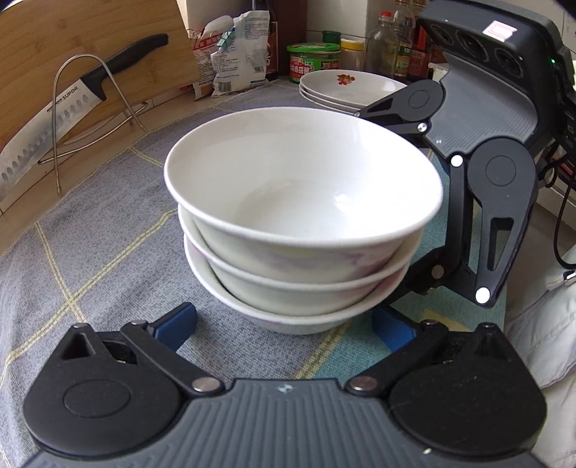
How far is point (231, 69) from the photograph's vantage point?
0.382 meters

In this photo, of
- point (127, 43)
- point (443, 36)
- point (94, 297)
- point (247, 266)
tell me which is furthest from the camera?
point (127, 43)

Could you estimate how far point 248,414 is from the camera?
47 mm

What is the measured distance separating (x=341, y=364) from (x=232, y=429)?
102 millimetres

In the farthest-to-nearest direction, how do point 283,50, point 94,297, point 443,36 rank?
point 283,50
point 94,297
point 443,36

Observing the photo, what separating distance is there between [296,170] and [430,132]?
0.089m

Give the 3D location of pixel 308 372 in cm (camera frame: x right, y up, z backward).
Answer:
(1.2, -6.8, -12.9)

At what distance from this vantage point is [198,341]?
0.455 ft

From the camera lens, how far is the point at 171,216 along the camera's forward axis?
0.673ft

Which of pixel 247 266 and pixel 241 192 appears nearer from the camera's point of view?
pixel 247 266

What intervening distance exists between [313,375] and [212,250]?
0.087 meters

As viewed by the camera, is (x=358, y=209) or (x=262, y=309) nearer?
(x=262, y=309)

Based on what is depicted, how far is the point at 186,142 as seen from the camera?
0.355 ft

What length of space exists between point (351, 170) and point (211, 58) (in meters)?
0.412

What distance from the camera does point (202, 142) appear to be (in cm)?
11.9

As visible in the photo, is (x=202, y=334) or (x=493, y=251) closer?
(x=493, y=251)

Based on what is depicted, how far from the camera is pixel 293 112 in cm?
13.9

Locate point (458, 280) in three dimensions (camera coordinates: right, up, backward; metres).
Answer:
(0.083, -0.019, -0.110)

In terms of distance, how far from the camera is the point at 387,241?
69mm

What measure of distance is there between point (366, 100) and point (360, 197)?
0.309 metres

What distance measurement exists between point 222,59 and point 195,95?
7.7 centimetres

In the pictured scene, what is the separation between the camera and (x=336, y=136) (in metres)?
0.140

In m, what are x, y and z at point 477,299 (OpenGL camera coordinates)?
(0.085, -0.026, -0.095)
